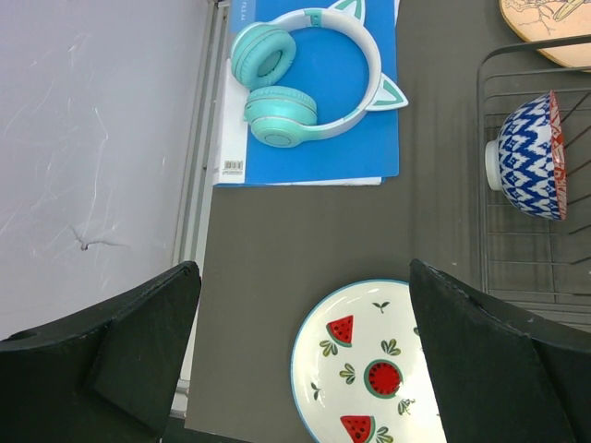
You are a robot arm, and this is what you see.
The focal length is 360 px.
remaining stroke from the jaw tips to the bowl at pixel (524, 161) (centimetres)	15
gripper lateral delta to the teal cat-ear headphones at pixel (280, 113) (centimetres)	3 left
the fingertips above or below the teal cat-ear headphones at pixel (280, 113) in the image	below
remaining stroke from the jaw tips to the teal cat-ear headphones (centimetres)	28
